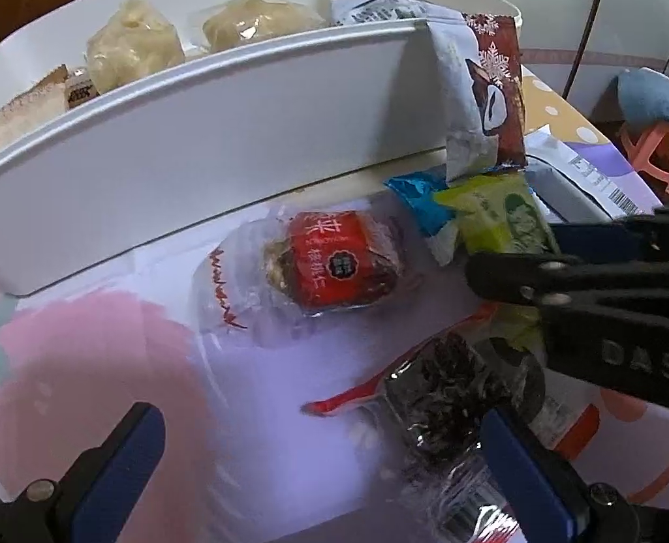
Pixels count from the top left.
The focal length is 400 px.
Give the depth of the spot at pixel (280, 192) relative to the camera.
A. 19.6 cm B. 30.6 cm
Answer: A
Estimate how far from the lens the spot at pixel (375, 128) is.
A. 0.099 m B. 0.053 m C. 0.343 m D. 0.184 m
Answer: D
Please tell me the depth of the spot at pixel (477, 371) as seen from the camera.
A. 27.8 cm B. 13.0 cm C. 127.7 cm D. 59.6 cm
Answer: B
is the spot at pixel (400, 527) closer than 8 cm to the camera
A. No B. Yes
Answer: A
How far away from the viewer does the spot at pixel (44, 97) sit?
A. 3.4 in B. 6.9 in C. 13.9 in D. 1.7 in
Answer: B
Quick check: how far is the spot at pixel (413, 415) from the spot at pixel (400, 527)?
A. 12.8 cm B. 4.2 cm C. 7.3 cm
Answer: B
